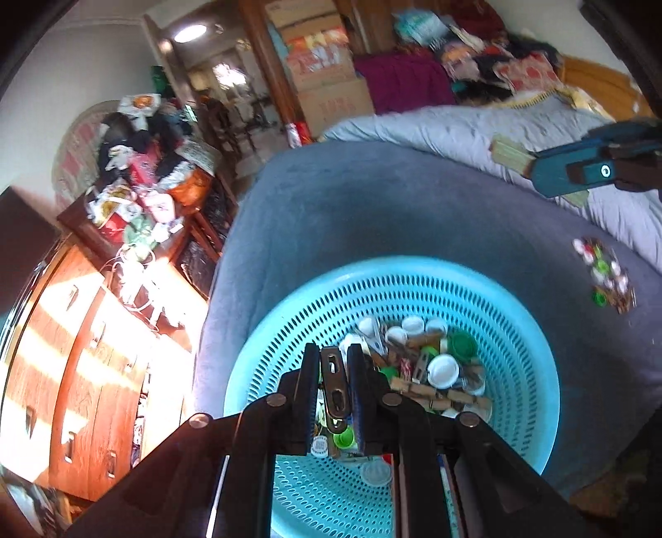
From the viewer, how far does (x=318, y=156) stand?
0.951 m

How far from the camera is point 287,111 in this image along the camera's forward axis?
4.916 feet

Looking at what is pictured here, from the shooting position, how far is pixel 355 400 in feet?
0.271

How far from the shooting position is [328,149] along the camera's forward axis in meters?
0.977

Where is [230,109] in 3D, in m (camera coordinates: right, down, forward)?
(-1.876, -3.226, 3.626)

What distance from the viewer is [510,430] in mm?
211

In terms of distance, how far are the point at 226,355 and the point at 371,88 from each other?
1574 mm

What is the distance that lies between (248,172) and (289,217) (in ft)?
8.105

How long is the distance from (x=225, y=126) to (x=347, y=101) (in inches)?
118.48

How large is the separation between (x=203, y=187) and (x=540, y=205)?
5.309 feet

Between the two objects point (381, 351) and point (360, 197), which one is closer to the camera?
point (381, 351)

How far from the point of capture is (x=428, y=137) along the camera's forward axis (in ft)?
2.407

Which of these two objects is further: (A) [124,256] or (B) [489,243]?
(A) [124,256]

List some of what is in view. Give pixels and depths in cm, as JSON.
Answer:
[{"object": "dark metal clip", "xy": [333, 385], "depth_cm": 9.7}, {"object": "cluttered side table", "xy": [137, 211], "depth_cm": 95.8}, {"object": "turquoise perforated basket", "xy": [517, 331], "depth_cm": 24.3}]

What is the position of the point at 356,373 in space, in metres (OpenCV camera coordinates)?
(0.010, 0.036, 0.096)

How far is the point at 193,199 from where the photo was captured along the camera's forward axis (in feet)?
4.135

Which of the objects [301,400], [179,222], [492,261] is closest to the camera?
[301,400]

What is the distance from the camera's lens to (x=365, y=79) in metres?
1.148
